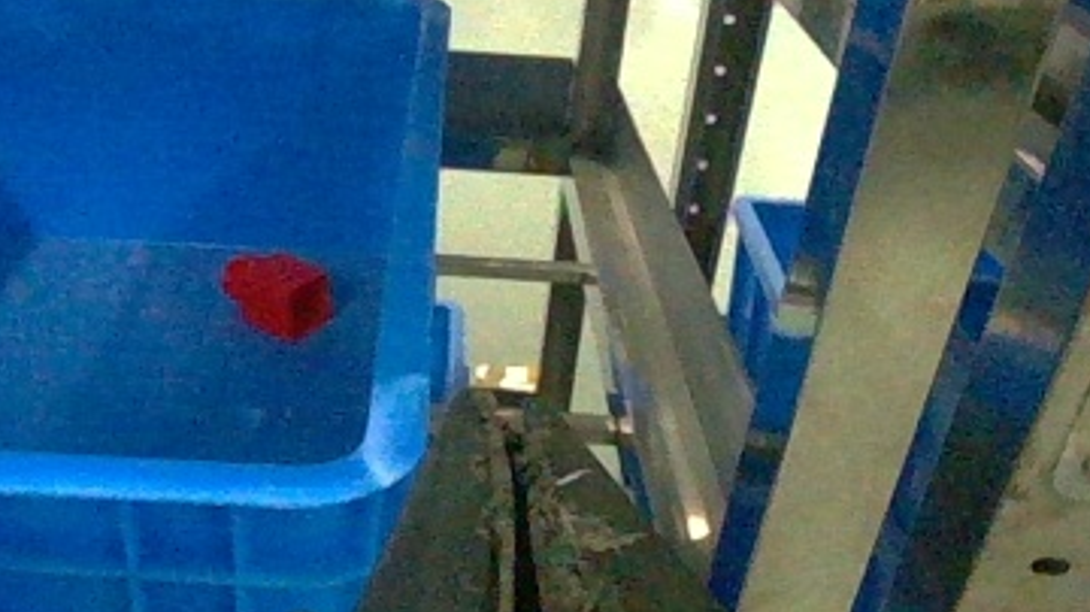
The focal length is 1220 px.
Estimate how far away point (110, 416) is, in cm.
58.8
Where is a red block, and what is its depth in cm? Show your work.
Pixel: (274, 292)
Opposite edges: (228, 298), (334, 298)
Span in the image = 334 - 228 = 106 px
Actual span ≈ 5.8 cm
Depth = focal length · actual span / span in the image = 1220 · 5.8 / 106 = 66.8 cm
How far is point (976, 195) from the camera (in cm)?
30.1
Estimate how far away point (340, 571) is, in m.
0.289
